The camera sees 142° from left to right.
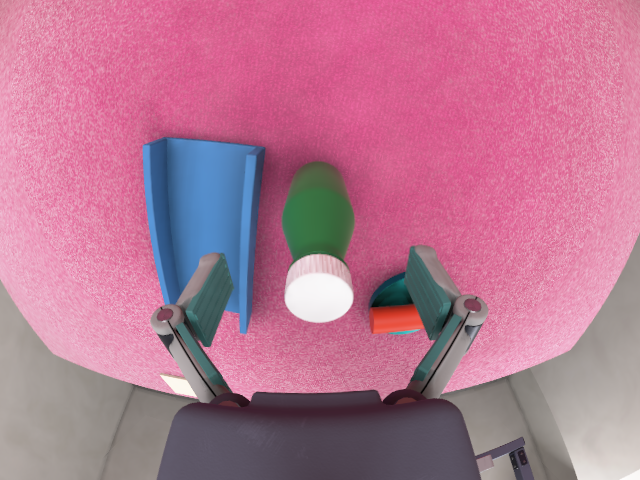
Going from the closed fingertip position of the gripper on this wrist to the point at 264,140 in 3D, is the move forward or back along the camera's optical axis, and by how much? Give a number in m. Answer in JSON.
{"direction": "forward", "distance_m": 0.108}

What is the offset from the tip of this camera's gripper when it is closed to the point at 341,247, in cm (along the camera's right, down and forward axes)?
(1.4, -1.0, 1.6)

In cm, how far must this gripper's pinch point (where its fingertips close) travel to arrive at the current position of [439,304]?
6.5

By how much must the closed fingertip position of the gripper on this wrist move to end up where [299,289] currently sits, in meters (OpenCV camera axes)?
(-0.008, 0.009, -0.016)

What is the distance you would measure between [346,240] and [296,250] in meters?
0.03

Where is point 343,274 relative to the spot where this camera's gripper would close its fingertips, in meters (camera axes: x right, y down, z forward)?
(0.013, 0.002, -0.013)

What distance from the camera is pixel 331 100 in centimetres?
22.4

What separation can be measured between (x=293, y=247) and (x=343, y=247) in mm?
30

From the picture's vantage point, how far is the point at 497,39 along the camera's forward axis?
0.17 metres

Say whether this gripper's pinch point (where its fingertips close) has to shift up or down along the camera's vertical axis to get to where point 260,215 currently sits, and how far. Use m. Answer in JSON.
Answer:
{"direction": "up", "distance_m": 0.042}

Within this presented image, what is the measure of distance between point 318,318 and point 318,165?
15.3 centimetres

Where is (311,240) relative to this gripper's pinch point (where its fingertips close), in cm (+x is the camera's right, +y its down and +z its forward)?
(-0.3, -1.4, 1.0)

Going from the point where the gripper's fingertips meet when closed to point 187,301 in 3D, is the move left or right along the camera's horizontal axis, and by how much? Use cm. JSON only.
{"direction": "left", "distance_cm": 5.5}

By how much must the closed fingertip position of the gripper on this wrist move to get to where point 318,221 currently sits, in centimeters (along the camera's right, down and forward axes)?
(0.0, -2.6, 2.0)

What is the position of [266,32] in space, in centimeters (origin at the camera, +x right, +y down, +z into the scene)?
(-5.1, -19.7, 18.6)

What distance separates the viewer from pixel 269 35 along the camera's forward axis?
188 millimetres

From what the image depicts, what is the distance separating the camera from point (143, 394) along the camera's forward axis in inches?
83.62

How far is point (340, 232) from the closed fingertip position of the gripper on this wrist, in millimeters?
32

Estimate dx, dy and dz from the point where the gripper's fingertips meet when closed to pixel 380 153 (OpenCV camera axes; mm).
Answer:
(64, -104, 116)

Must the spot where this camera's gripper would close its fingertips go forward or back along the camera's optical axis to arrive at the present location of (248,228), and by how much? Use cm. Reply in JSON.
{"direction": "forward", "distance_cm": 11.0}
